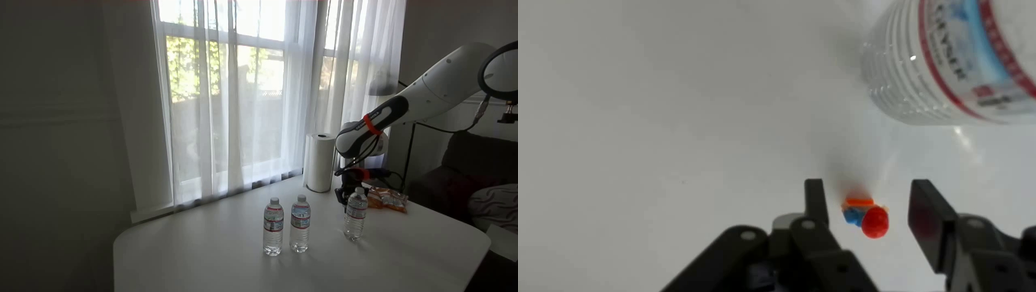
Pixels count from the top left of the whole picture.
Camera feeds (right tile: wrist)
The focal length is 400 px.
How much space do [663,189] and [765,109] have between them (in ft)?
0.231

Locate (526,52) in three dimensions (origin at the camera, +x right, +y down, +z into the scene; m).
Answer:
(-0.129, -0.048, 0.216)

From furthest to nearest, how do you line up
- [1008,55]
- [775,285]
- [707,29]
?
[707,29]
[775,285]
[1008,55]

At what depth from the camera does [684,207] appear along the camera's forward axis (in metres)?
0.220

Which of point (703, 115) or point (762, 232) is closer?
point (762, 232)

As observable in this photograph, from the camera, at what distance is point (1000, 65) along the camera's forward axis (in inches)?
3.19

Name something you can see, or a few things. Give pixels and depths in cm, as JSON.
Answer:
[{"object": "small toy", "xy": [874, 222], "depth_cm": 18.9}]

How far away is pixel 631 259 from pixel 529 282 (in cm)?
5.7

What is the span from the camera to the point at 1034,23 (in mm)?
70

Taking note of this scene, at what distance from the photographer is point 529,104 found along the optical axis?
0.715 ft

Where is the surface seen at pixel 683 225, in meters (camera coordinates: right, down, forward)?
(-0.050, 0.043, 0.221)

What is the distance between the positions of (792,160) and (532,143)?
13.8 cm

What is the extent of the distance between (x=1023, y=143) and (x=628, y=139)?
0.214 m

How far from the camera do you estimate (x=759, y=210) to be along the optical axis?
0.220 meters

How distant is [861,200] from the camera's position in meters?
0.217

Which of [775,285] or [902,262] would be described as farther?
[902,262]

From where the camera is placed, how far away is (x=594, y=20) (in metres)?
0.215

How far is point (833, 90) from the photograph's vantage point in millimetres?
215
